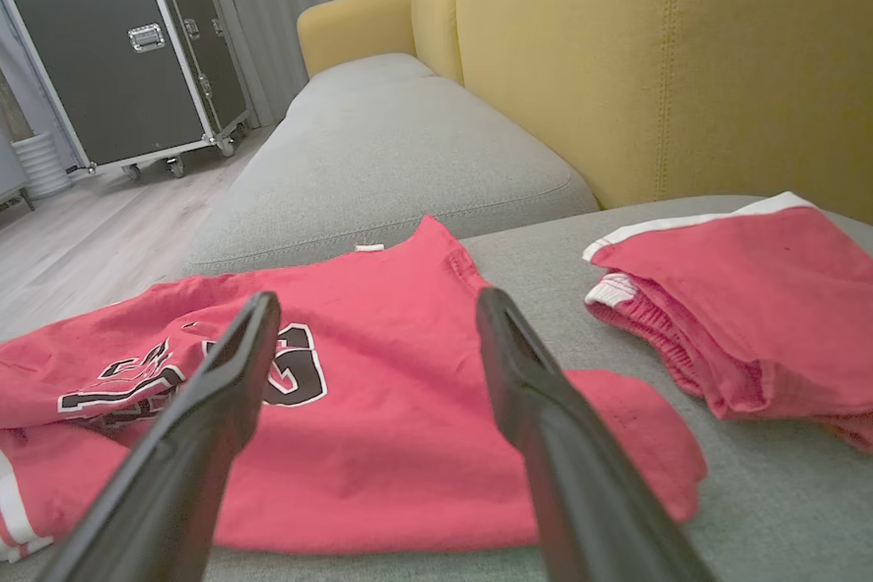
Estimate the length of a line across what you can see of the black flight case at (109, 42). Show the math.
True size ≈ 104.8 cm
Edges: (36, 68), (214, 7)
Apparent size = √((214 - 36)² + (68 - 7)²) = 188 px
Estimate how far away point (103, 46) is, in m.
2.328
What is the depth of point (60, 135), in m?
3.502
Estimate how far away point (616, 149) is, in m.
0.577
